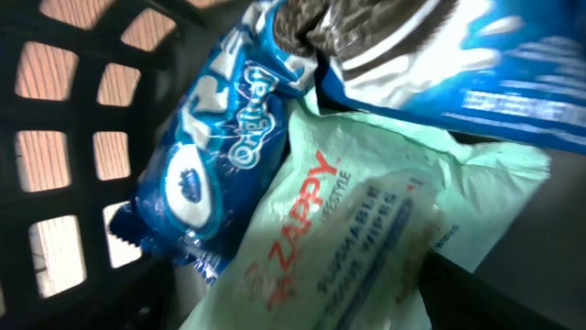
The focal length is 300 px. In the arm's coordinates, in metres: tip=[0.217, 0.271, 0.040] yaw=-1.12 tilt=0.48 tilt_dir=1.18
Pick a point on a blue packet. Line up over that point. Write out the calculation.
Blue packet: at (206, 177)
Going straight down, the gripper lands at: (292, 270)
Error right in the image: about -0.025 m
Error up in the image: about 0.030 m
Image right, in the arm's axes = (cos(yaw), sin(yaw)) = (cos(-1.12), sin(-1.12)) = (0.436, -0.900)
Image up, in the arm's axes = (-sin(yaw), cos(yaw)) = (0.900, 0.436)
Move = error right * image right + error up * image up = -0.025 * (0.436, -0.900) + 0.030 * (0.900, 0.436) = (0.016, 0.036) m
Goal = tip + move = (0.217, 0.271) + (0.016, 0.036) = (0.233, 0.307) m
Length of the move = sqrt(0.016^2 + 0.036^2) = 0.039 m
Lined up already (within 0.02 m)? 0.039 >= 0.02, so no
